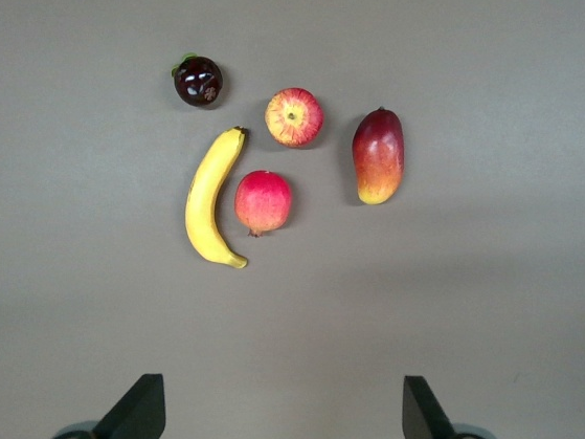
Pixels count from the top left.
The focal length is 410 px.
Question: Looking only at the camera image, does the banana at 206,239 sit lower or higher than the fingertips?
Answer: Higher.

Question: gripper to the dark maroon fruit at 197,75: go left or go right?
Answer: left

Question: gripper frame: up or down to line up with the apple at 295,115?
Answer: up

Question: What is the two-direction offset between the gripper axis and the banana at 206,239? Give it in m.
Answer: left by 0.13, up by 0.03

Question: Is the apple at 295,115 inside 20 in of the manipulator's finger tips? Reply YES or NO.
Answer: YES.

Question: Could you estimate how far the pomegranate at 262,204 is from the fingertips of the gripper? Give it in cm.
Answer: 36

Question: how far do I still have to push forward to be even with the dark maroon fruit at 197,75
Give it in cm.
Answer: 36

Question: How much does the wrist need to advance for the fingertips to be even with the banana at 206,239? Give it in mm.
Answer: 387

